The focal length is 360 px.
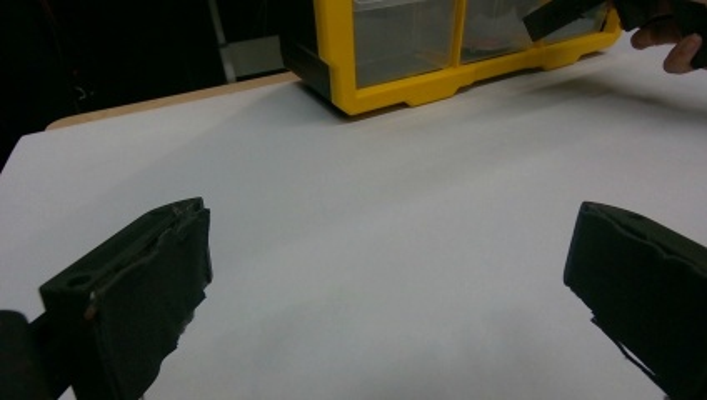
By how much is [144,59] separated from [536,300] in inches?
60.38

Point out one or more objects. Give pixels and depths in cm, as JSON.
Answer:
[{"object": "organiser", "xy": [401, 79], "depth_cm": 34.3}]

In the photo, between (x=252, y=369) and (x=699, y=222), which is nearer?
(x=252, y=369)

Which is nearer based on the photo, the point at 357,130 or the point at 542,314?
the point at 542,314

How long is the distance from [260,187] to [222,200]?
0.03 m

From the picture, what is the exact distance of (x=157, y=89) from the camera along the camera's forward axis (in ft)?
4.53

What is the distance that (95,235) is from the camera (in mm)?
220

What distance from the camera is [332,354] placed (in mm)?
153

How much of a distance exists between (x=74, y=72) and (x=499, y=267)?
4.905 ft

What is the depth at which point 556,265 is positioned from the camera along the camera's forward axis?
0.609 ft

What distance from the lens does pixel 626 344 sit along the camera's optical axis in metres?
0.08

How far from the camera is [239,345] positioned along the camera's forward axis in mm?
157

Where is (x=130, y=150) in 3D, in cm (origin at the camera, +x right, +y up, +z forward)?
(-19.1, 4.2, 30.9)

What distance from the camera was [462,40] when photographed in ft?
1.16

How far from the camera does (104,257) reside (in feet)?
0.21

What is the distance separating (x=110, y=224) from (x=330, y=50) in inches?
7.86

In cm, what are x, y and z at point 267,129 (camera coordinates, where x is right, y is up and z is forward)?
(-7.8, 6.5, 33.0)

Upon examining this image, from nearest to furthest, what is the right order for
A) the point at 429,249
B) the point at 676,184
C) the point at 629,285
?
the point at 629,285 < the point at 429,249 < the point at 676,184
